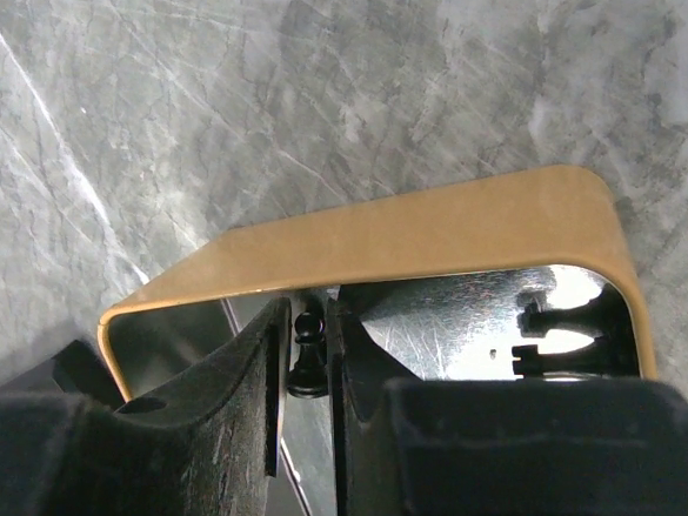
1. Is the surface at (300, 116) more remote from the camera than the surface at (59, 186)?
No
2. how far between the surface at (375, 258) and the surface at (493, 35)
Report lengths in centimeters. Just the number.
5.6
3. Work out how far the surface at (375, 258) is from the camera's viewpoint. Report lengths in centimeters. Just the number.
9.8
